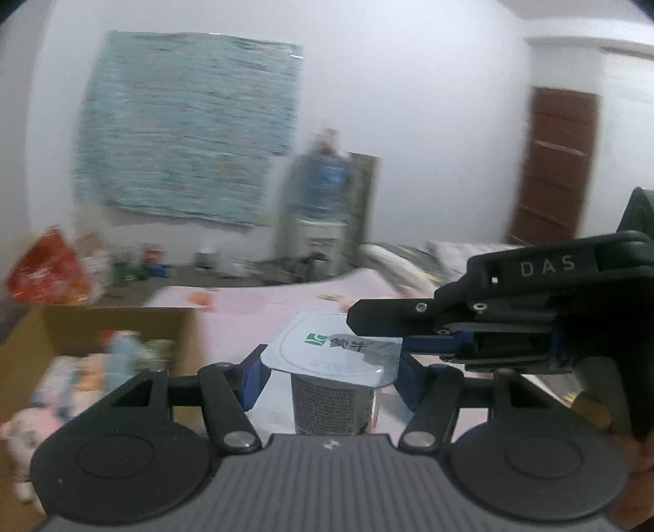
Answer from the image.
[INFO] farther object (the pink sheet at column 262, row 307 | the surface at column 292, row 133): The surface at column 292, row 133
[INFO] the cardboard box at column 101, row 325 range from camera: 0.36 m
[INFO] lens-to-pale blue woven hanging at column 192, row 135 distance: 1.51 m
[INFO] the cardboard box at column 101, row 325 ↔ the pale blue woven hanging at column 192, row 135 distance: 1.53 m
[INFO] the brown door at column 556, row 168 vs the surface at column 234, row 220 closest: The surface at column 234, row 220
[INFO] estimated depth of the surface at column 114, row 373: 0.32 m
